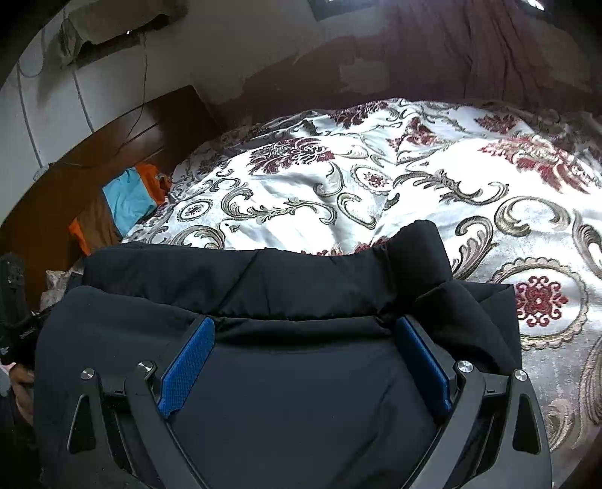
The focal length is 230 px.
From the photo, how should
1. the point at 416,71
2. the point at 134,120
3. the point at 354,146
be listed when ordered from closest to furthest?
the point at 354,146 < the point at 416,71 < the point at 134,120

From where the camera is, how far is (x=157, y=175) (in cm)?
87.3

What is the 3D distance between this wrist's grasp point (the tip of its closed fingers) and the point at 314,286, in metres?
0.019

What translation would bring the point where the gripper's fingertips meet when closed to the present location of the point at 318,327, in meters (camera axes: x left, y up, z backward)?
(-0.007, -0.003, 0.007)

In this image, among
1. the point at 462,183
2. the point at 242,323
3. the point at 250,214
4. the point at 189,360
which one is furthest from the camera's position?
the point at 250,214

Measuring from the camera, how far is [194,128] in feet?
3.591

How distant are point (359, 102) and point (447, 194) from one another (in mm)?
821

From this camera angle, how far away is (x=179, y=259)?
146 mm

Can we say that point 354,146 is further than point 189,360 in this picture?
Yes

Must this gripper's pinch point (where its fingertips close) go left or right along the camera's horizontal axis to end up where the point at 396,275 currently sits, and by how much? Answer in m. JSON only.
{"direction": "right", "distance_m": 0.054}

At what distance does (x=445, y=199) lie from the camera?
209 millimetres

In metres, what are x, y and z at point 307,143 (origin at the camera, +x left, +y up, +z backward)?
(-0.008, 0.205, -0.394)

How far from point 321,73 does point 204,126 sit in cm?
76.7

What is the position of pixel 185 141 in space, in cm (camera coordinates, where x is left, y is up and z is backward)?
(65.6, 62.7, -105.9)

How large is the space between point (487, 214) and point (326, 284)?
163 millimetres

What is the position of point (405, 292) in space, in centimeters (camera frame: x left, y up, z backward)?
(-5.8, -2.2, -12.2)

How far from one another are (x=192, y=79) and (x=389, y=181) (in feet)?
4.793

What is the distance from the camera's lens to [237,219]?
27.7 centimetres

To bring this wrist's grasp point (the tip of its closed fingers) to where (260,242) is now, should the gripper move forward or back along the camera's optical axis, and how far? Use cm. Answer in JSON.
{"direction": "forward", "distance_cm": 11.7}

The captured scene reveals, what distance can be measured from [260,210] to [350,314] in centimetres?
19.6

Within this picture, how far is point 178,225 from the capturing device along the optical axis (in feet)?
0.993

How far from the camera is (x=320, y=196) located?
279mm

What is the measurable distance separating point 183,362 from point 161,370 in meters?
0.012

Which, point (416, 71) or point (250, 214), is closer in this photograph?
point (250, 214)

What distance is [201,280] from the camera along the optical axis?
14.1 centimetres

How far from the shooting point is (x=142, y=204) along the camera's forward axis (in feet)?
2.466
